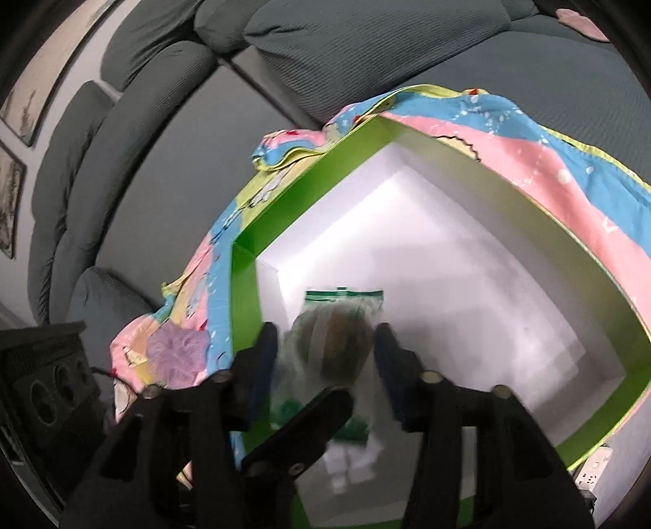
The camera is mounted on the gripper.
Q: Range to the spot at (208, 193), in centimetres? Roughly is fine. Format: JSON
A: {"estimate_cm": 60}
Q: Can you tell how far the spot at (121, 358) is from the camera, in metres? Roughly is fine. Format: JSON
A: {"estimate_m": 0.51}
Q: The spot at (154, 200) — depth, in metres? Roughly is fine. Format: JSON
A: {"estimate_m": 0.56}
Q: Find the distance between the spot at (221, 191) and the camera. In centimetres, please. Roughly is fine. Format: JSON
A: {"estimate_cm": 60}
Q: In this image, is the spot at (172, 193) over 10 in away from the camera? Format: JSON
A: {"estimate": true}
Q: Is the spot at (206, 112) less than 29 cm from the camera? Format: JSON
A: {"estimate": false}
